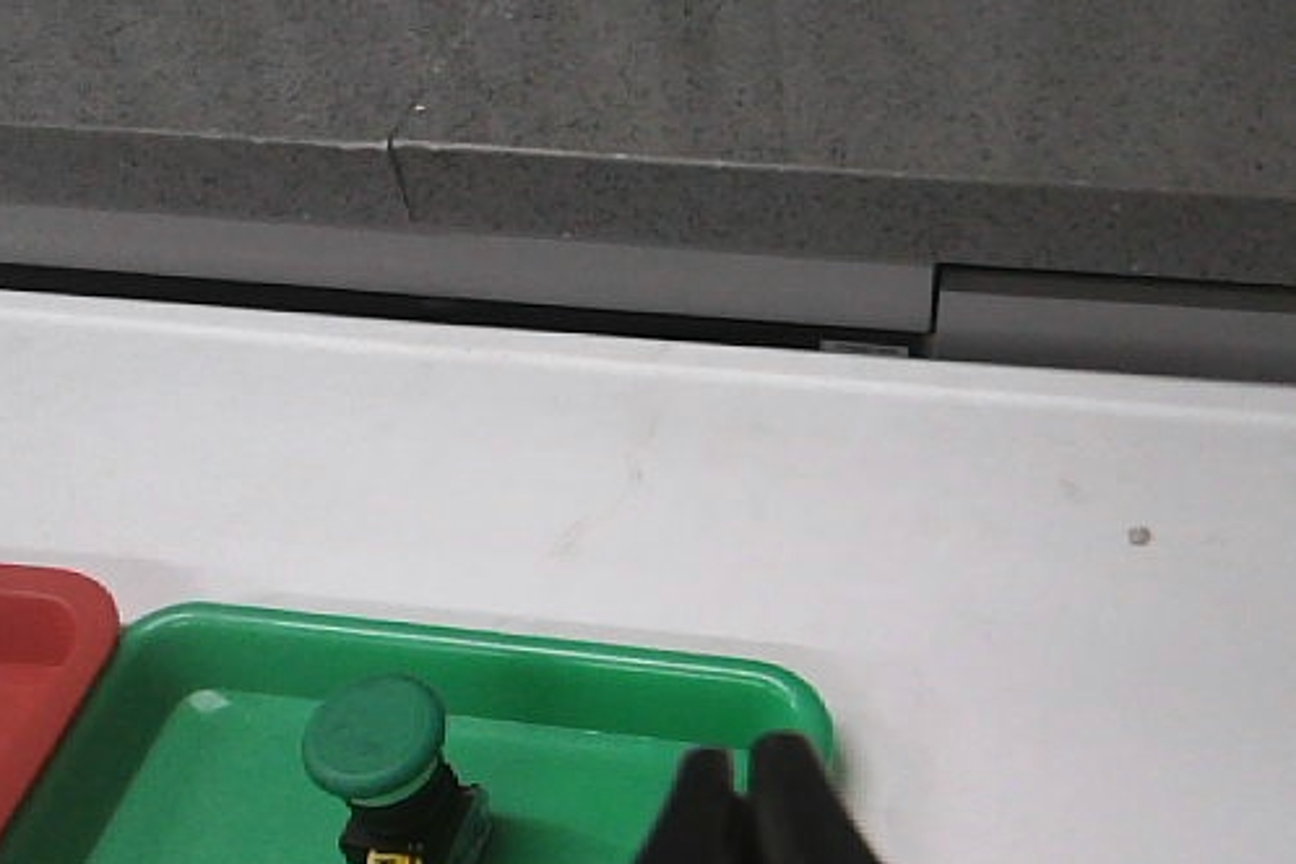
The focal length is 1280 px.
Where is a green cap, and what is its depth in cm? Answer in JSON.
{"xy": [373, 735], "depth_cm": 34.9}
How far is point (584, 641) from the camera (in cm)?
46.4
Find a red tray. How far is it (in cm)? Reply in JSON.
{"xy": [9, 644], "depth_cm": 46.2}
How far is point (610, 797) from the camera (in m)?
0.421
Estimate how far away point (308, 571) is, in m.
0.495
